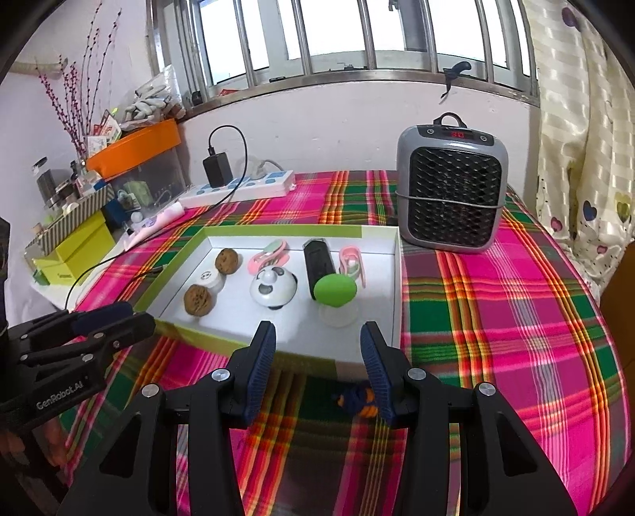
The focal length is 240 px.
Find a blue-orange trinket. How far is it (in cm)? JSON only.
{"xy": [359, 399], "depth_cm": 13.1}
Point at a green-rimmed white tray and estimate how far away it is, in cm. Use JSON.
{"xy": [278, 229], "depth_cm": 26.6}
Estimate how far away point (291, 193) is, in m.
0.43
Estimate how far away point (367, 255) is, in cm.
25.5
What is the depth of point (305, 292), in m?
0.23
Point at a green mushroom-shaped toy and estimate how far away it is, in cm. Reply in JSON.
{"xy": [336, 289], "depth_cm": 18.6}
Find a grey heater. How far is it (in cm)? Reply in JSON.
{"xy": [452, 195], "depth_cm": 19.8}
